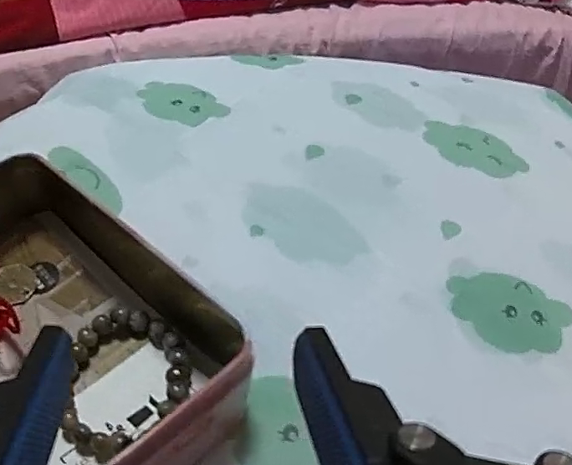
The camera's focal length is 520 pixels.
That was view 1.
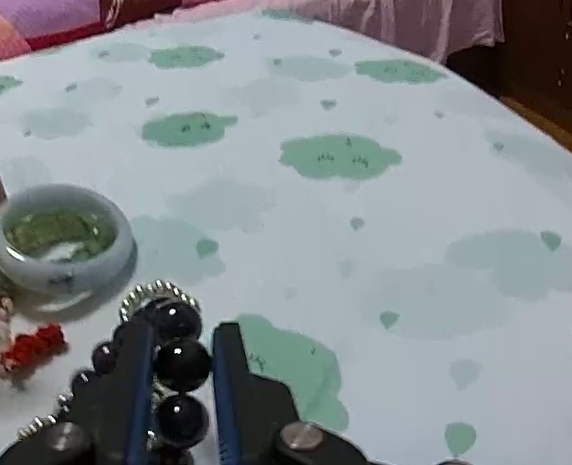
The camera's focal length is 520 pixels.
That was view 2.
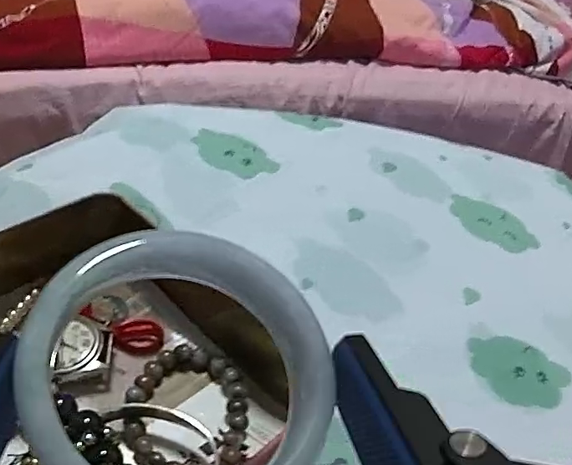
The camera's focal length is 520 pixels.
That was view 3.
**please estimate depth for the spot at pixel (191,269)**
around 4.8 inches

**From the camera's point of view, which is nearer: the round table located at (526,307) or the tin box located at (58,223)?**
the tin box

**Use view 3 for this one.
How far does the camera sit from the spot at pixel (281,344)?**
around 4.8 inches

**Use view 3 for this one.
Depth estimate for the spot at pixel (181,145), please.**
around 13.9 inches

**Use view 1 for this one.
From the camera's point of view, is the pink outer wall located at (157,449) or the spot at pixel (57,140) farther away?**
the spot at pixel (57,140)

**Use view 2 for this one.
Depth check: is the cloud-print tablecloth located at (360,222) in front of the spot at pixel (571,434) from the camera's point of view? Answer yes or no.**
no

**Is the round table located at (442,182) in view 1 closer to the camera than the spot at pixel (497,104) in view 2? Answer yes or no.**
yes

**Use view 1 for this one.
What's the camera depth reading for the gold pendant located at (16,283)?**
around 8.3 inches

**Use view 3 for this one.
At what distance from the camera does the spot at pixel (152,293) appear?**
around 9.8 inches

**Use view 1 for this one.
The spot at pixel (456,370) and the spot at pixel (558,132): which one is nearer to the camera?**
the spot at pixel (456,370)

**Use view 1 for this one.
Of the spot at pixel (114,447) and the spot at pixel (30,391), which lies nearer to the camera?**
the spot at pixel (30,391)

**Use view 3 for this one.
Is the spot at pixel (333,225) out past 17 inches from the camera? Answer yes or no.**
no

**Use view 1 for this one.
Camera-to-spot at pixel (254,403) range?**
around 7.4 inches

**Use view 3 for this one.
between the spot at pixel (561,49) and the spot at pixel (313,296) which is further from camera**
the spot at pixel (561,49)

